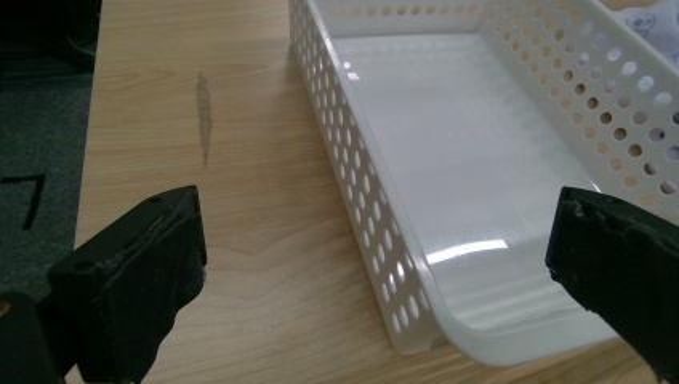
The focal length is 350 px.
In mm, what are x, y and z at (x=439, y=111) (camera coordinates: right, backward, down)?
(80, -279, -65)

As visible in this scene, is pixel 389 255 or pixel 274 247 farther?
pixel 274 247

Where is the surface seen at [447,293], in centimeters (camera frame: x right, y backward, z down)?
(6.1, -19.7, 5.8)

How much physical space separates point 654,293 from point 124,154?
253 millimetres

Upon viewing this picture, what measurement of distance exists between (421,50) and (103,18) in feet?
0.906

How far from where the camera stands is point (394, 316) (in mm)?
167

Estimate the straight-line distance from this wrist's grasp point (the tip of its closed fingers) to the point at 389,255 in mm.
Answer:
43

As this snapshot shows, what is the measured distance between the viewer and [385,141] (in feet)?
0.833

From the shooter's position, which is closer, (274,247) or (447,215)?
(274,247)

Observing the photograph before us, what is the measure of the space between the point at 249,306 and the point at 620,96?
0.274 m

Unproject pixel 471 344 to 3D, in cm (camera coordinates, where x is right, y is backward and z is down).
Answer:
(4.1, -10.6, 4.7)

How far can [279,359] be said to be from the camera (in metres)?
0.169

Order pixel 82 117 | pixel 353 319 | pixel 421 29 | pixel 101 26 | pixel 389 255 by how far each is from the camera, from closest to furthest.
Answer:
pixel 389 255, pixel 353 319, pixel 101 26, pixel 421 29, pixel 82 117

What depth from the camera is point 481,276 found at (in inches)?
8.10

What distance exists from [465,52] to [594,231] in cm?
29.8

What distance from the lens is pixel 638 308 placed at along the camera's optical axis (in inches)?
2.64

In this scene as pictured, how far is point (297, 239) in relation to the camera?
204 millimetres

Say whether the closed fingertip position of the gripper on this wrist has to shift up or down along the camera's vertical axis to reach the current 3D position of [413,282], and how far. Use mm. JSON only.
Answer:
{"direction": "down", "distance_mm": 26}

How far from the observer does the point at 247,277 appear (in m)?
0.188

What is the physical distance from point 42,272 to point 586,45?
1.027m

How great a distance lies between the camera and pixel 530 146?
0.271 m

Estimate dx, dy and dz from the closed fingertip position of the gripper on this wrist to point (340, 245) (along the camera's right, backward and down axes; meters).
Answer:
(-0.009, -0.092, 0.024)

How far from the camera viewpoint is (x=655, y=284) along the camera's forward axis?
0.063m

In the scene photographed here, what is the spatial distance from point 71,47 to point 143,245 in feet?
4.424

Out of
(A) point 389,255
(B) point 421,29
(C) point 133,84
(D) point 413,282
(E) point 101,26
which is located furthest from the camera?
(B) point 421,29

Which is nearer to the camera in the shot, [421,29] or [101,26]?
[101,26]

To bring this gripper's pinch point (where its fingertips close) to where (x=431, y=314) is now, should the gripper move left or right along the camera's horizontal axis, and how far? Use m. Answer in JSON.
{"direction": "right", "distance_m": 0.022}
